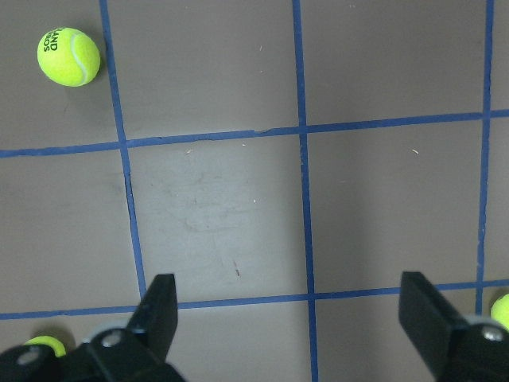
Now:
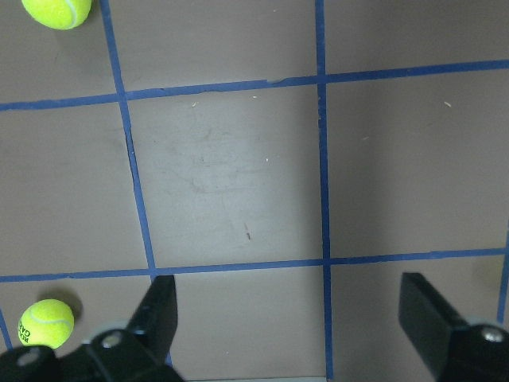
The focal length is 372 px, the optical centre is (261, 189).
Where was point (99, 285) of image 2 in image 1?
[93, 322]
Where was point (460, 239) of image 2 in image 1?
[434, 274]
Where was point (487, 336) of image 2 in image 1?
on the gripper
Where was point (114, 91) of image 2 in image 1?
[116, 140]
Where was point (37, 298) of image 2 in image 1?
[31, 336]
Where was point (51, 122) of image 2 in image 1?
[56, 167]
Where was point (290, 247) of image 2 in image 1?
[277, 282]
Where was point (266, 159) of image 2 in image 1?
[254, 200]
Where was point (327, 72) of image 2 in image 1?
[308, 124]
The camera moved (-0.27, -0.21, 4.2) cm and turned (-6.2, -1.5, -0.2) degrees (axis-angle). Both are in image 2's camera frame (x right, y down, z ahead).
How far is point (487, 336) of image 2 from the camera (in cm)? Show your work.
Match in image 1: it moves with the camera, so can't triangulate
Depth by eye: about 9.6 cm
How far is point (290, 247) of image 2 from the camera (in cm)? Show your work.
Match in image 1: (277, 282)
Lens distortion: small
Corrected for the turn = (277, 282) rotated by (6.2, 1.5, 0.2) degrees = (286, 240)
Shift in y = 240 - 247 = -7 px, too small to triangulate
Depth by eye: about 50.0 cm
